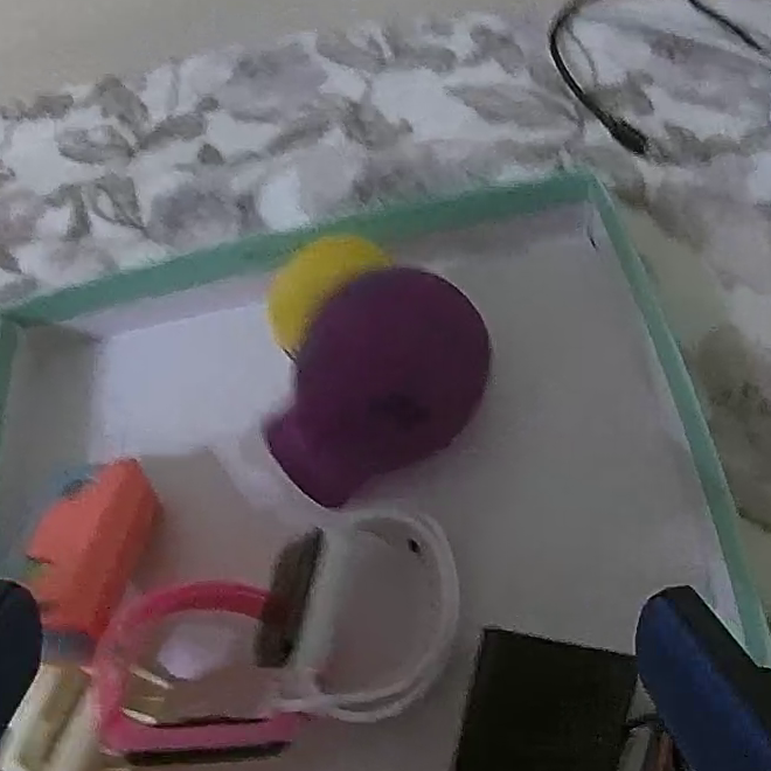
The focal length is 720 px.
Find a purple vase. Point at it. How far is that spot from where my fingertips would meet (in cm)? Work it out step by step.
Where the fingertips would meet: pixel (339, 575), depth ≈ 12.9 cm
Purple vase: pixel (394, 356), depth ≈ 18.5 cm
Ahead = object depth − fingertip depth = 18.5 − 12.9 = 5.6 cm
Right of the fingertips ≈ 1.5 cm
Down from the fingertips ≈ -4.2 cm
Straight-line distance = √(ahead² + right² + down²) = √(5.6² + 1.5² + (-4.2)²) = 7.2 cm
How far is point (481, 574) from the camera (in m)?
0.200
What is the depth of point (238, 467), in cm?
23.4
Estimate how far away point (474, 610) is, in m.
0.195
